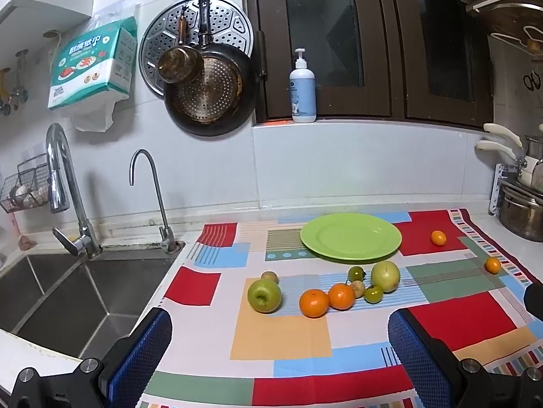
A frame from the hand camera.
[request] So in this shot, is the steel sink at (60, 300) right or left of the green apple at (264, 295)?
[reply] left
[request] Benchmarked against the patchwork cloth at (295, 377), is the empty green plate at (350, 236) farther or closer from the viewer's standpoint?
[reply] farther
[request] Taking the green apple at (264, 295) as reference, does the pale apple at (385, 276) lie to the right or left of it in the picture?
[reply] right
[request] To bring the steel sink at (60, 300) to the patchwork cloth at (295, 377), is the motion to the right or to the left in the image?
[reply] right
[request] Determine whether the steel sink at (60, 300) is down or up from the empty green plate at (350, 236) in the image.
[reply] down
